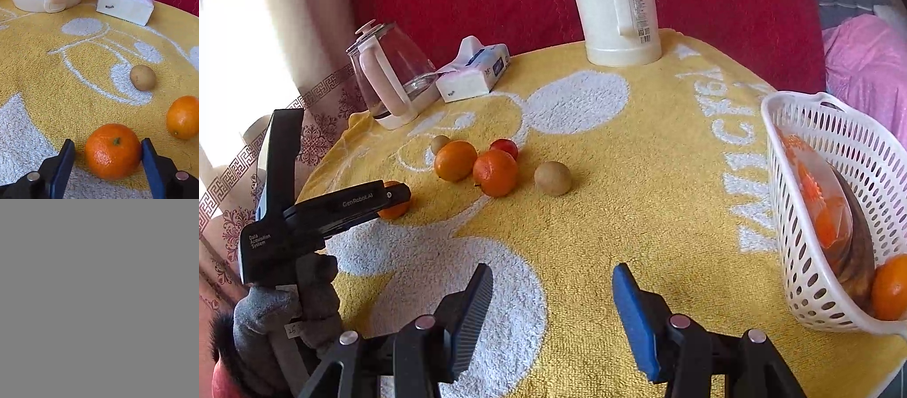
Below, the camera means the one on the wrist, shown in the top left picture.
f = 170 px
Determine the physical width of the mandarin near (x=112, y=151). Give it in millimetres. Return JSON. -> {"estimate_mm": 38}
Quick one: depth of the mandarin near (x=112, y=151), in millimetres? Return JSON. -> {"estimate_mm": 104}
